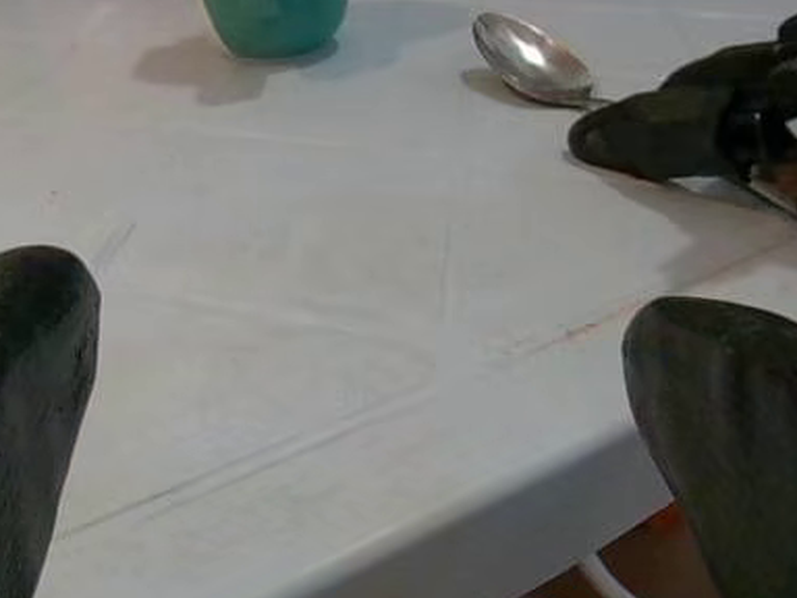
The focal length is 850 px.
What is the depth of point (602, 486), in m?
0.19
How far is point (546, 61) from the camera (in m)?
0.34
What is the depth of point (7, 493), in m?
0.07
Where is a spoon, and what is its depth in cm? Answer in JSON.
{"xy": [536, 65], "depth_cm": 34.5}
